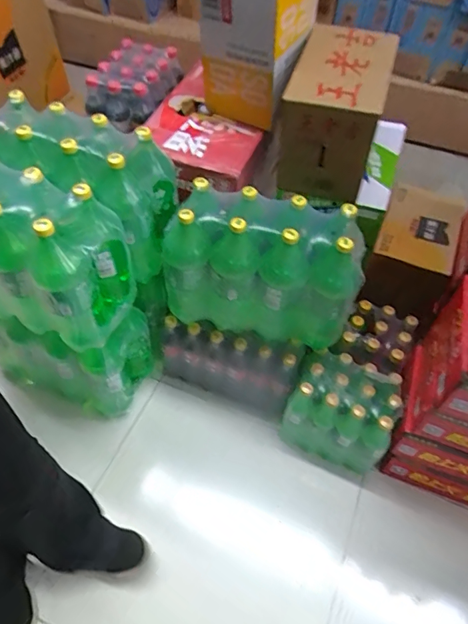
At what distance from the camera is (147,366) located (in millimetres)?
1265

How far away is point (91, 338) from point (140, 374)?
35.4 cm

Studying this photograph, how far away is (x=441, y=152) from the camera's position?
6.096ft

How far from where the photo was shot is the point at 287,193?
108.5 cm

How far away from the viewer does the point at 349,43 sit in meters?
1.052

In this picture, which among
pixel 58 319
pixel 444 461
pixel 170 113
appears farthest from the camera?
pixel 170 113

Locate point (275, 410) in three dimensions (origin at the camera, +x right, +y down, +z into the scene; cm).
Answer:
(10.3, 24.6, 116.9)

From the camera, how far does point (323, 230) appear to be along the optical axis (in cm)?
92.2

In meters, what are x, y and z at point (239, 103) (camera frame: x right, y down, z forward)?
(0.012, -0.491, 1.100)

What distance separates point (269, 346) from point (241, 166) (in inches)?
16.55

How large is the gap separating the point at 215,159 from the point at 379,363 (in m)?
0.602

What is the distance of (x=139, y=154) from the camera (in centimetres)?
96.5

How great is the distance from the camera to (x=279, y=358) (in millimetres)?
1109

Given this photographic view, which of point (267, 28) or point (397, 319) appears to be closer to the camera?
point (267, 28)

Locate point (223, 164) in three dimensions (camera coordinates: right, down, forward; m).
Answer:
(-0.025, -0.331, 1.046)

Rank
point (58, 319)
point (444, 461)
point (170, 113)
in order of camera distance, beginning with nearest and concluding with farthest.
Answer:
point (58, 319) < point (444, 461) < point (170, 113)

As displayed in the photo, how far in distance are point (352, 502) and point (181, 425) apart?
0.498 metres

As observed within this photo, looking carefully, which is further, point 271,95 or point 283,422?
point 283,422

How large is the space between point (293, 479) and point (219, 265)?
0.612 metres

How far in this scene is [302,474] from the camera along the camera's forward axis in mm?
1199

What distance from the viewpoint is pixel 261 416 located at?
3.954 feet

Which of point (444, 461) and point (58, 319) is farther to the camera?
point (444, 461)

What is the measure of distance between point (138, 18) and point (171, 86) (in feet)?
3.789
